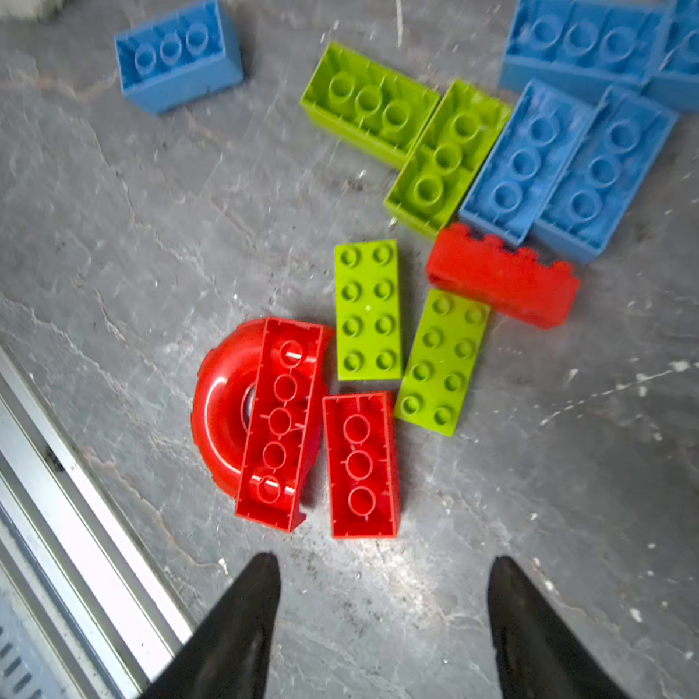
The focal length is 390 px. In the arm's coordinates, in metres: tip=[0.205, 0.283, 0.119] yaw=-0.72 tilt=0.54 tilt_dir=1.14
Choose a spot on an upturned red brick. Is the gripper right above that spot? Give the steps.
Upturned red brick: pixel (362, 465)
Spot straight below the gripper: (415, 463)
Offset right in the picture ≈ -0.024 m
Offset up in the picture ≈ 0.002 m
Picture right, in the arm's axes = (cos(yaw), sin(yaw)) = (cos(-0.72), sin(-0.72)) = (0.752, -0.659)
Picture up, in the arm's axes = (-sin(yaw), cos(yaw)) = (0.659, 0.752)
Move = offset right * picture right + offset up * picture up = -0.024 * (0.752, -0.659) + 0.002 * (0.659, 0.752) = (-0.017, 0.017) m
Target = tip + move = (0.205, 0.283) + (-0.017, 0.017) = (0.188, 0.300) m
Length of the move = sqrt((-0.017)^2 + 0.017^2) = 0.024 m
Lined up (within 0.02 m)? 0.024 >= 0.02, so no
